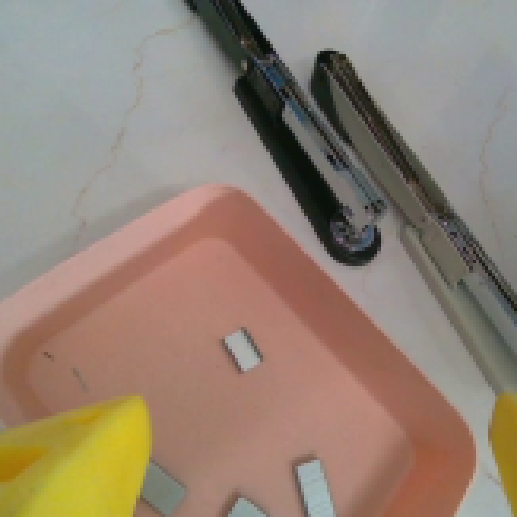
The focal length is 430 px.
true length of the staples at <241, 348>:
0.02 metres.
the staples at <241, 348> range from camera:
0.22 metres.
